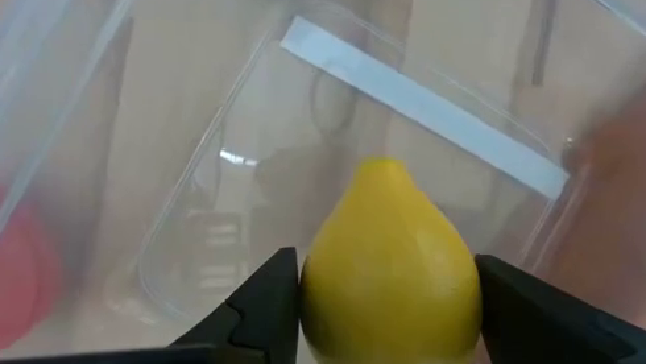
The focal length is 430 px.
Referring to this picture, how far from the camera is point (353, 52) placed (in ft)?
0.51

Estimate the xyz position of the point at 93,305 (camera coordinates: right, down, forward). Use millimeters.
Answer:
(-78, 43, 151)

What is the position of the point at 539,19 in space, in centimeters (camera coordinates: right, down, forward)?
(8.1, -6.1, 15.7)

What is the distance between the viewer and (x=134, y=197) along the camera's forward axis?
151mm

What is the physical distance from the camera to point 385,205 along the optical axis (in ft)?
0.30

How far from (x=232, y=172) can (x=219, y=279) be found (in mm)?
38

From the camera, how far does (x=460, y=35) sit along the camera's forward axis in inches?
6.14

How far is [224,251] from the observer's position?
6.01 inches

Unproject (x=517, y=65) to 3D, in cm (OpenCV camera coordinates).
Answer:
(7.2, -4.3, 15.7)

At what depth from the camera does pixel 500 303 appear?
0.09m

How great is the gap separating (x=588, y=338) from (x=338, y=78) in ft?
0.38

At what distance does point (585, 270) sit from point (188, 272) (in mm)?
140

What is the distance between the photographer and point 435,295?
0.08 metres

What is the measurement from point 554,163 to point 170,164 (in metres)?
0.14

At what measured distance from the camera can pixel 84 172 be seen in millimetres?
151

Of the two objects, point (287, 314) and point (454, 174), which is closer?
point (287, 314)

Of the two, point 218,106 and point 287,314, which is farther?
point 218,106

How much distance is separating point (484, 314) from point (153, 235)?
11.1 centimetres

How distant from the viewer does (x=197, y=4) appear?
0.498 feet

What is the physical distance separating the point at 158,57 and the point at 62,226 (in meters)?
0.07
